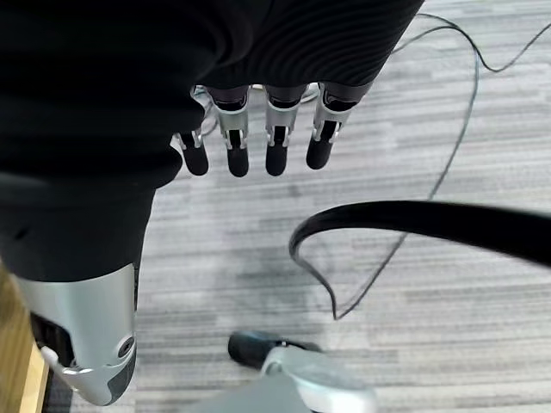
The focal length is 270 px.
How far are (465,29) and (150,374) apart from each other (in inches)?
52.21

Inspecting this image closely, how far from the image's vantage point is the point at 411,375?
54.5 centimetres

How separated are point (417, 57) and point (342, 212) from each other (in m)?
0.979

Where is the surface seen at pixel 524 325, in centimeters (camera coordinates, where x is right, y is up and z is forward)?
(53.4, -21.6, 54.8)

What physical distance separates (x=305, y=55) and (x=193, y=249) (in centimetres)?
64.8

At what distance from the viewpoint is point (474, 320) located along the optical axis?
564mm

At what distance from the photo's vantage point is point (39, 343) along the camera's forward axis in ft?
0.245

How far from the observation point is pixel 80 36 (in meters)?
0.045

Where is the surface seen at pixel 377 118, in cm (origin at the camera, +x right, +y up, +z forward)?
(32.4, 28.7, 77.1)

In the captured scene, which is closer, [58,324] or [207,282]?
[58,324]

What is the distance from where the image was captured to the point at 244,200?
0.720 m

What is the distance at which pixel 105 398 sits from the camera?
9.1 cm

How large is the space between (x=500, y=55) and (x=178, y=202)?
1.047m

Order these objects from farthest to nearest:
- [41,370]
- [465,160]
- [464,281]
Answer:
[465,160] → [464,281] → [41,370]

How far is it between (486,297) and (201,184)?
71.5 cm

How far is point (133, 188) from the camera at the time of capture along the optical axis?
6.3cm

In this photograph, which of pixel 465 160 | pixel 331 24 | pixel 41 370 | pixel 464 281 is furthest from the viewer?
pixel 465 160

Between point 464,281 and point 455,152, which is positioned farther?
point 455,152

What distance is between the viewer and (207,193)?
0.738 meters

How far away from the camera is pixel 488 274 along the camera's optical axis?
591mm

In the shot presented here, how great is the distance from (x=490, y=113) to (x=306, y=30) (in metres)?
0.937

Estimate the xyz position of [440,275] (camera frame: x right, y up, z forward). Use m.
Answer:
(0.392, -0.124, 0.602)
